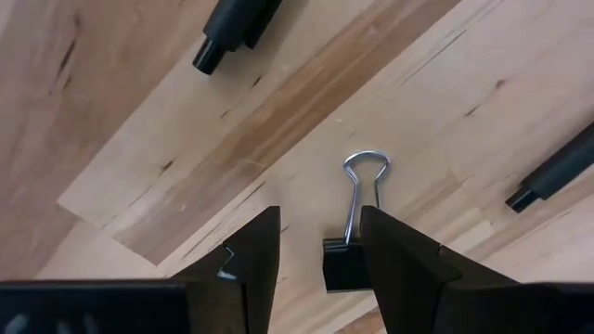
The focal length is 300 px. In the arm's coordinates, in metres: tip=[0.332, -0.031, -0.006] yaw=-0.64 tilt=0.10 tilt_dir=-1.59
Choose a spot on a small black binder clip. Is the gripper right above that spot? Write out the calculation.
Small black binder clip: at (339, 265)
Spot straight below the gripper: (323, 209)
Offset right in the image ~ 0.006 m
Offset up in the image ~ -0.020 m
Image right, in the arm's axes = (cos(yaw), sin(yaw)) = (cos(-0.64), sin(-0.64)) = (0.802, -0.597)
Image up, in the arm's axes = (-sin(yaw), cos(yaw)) = (0.597, 0.802)
Move = offset right * image right + offset up * image up = 0.006 * (0.802, -0.597) + (-0.020) * (0.597, 0.802) = (-0.007, -0.020) m
New position = tip + move = (0.332, -0.031) + (-0.007, -0.020) = (0.325, -0.051) m
Length of the move = sqrt((-0.007)**2 + (-0.020)**2) = 0.021 m
Lined up (within 0.02 m)? 0.021 >= 0.02, so no
